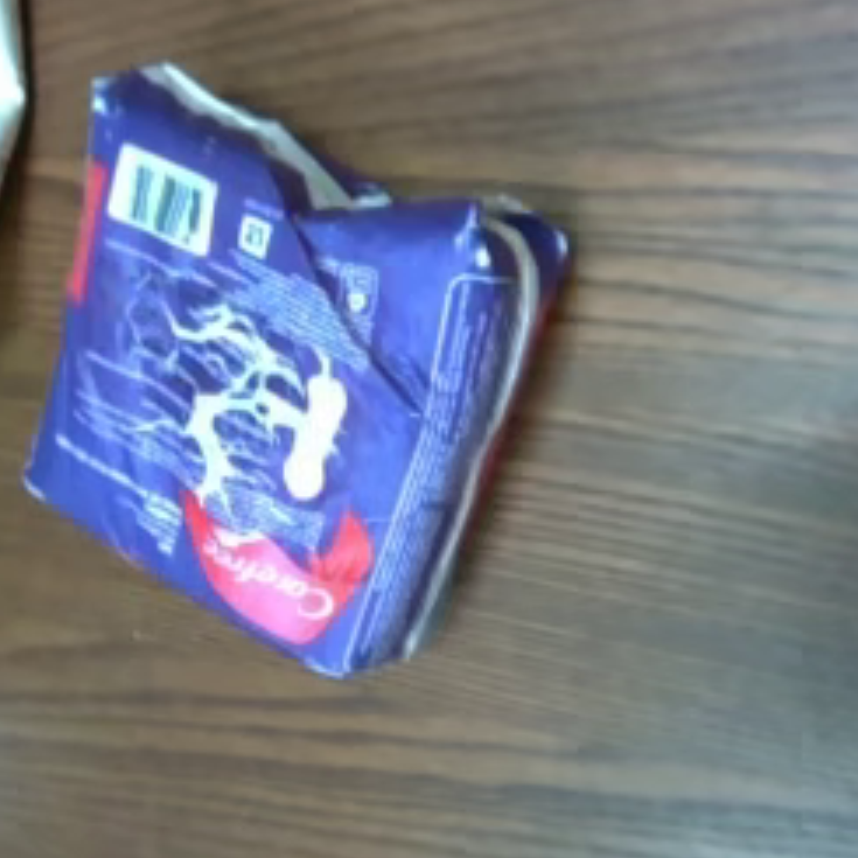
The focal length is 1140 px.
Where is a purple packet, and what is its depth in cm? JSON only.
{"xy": [302, 313], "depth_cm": 27.2}
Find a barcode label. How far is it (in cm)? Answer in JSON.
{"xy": [162, 194], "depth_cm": 28.8}
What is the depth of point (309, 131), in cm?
33.1
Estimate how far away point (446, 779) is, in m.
0.349
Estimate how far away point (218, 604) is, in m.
0.312
